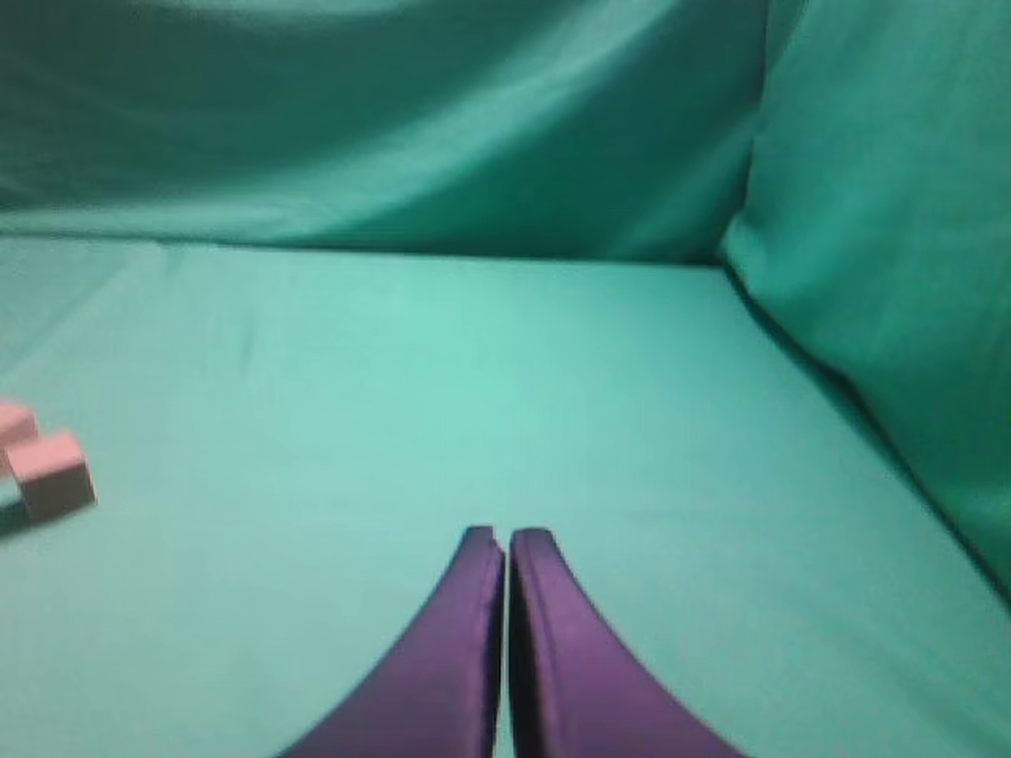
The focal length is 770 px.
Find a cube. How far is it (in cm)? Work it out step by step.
Position in the image: (48, 465)
Edge pixels: (37, 438), (66, 513)
Size in the image = sqrt((66 - 37)^2 + (513 - 438)^2) = 80 px
Actual size ≈ 4.1 cm
Distance from the camera = focal length * actual size / size in the image = 770 * 4.1 / 80 = 39.5 cm
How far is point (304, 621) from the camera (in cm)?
33.1
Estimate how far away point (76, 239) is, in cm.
72.9
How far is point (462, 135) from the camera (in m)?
0.699
